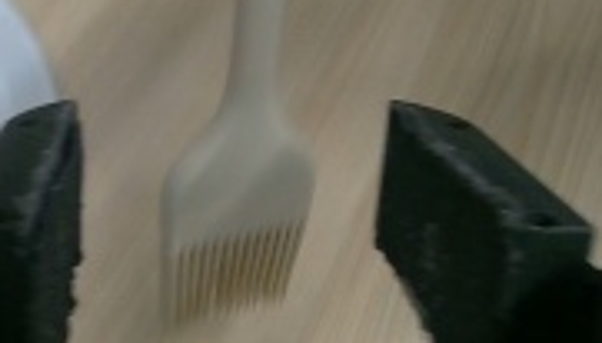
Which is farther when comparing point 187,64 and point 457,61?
point 457,61

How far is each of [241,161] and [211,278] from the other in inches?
1.02

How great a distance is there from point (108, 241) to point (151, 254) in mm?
12

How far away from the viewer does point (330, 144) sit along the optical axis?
0.226 metres

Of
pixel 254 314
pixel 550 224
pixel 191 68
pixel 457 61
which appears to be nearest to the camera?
pixel 550 224

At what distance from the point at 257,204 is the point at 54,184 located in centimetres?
7.0

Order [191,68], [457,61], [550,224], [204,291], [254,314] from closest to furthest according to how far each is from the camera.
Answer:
[550,224] < [204,291] < [254,314] < [191,68] < [457,61]

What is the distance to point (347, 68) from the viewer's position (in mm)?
245

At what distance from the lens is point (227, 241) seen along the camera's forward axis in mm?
147

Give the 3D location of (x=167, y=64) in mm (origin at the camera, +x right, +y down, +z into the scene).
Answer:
(-43, -34, 228)

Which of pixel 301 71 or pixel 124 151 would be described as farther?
pixel 301 71

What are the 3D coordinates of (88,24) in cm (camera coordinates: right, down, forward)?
(-7.0, -4.8, 22.9)

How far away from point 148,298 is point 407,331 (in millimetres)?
68

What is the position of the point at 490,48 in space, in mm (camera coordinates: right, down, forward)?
(65, -44, 265)

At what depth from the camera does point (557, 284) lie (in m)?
0.080

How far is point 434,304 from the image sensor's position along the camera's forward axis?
0.094 metres

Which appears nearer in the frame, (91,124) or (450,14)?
(91,124)

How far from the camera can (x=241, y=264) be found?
5.93 inches

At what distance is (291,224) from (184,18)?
11.3 cm

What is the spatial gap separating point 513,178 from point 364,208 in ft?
0.424

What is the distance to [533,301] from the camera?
8.0cm

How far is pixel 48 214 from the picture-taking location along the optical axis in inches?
2.94

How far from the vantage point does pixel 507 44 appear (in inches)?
10.58
